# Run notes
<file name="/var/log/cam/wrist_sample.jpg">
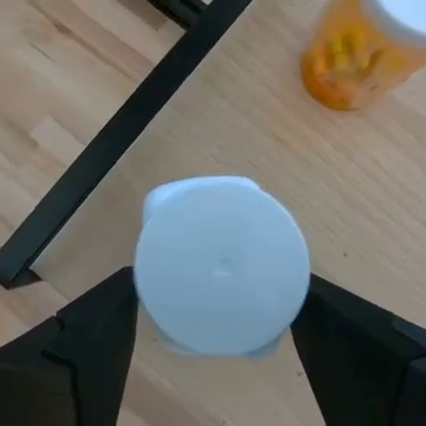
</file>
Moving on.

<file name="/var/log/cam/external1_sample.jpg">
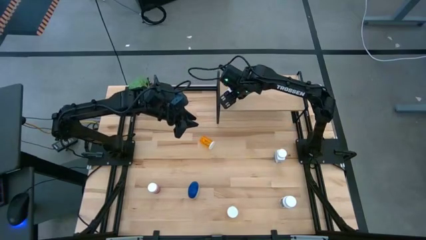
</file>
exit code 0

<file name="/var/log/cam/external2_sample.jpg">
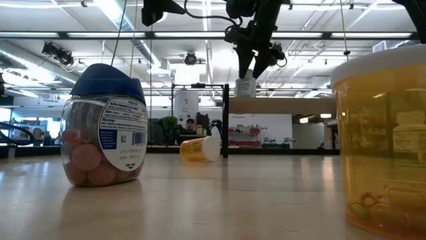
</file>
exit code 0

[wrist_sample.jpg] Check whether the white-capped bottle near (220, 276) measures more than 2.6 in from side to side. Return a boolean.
false
